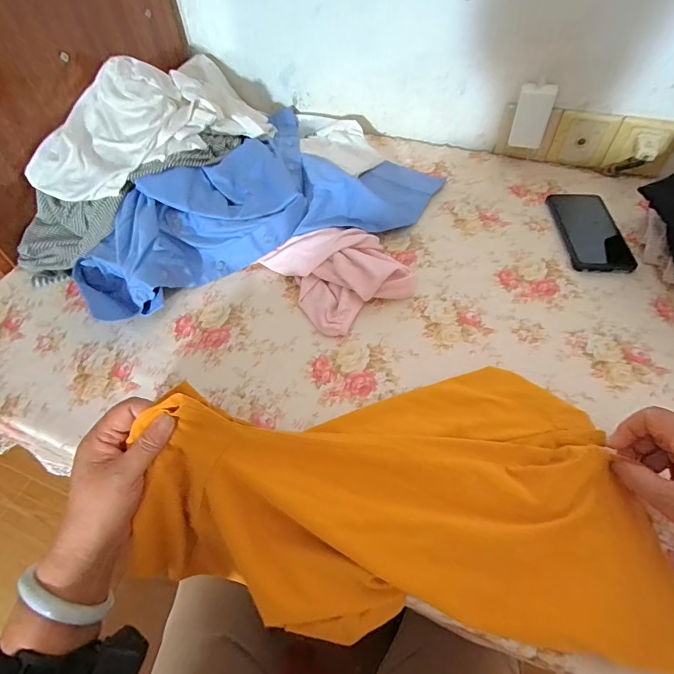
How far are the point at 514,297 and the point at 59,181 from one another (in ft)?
2.074

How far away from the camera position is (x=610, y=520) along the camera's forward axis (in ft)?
1.075

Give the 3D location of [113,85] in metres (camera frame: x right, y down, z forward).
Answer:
(-0.326, -0.367, 0.594)

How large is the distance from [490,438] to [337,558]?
173 mm

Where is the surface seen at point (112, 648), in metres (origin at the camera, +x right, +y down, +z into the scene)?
(-0.179, 0.249, 0.325)

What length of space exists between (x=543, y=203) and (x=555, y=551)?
508mm

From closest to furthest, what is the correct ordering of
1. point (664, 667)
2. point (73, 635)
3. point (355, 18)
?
point (664, 667), point (73, 635), point (355, 18)

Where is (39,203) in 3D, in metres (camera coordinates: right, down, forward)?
(-0.430, -0.193, 0.588)

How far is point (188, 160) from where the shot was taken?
23.26 inches

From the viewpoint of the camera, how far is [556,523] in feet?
1.075

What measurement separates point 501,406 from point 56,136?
675mm

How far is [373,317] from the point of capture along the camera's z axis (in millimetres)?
504

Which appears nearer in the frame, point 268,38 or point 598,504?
point 598,504

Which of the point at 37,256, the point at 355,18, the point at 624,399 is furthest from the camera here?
the point at 355,18

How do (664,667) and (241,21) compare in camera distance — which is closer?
(664,667)

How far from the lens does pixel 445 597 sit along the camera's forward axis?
12.30 inches

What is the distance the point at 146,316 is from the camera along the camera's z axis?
51.3 cm

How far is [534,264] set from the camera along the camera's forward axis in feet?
1.796

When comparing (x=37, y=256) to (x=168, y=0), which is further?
(x=168, y=0)

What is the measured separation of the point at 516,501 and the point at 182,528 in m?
0.305

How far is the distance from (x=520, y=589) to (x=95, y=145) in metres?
0.741

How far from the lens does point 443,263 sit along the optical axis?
556mm

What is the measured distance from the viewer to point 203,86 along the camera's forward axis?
700 millimetres
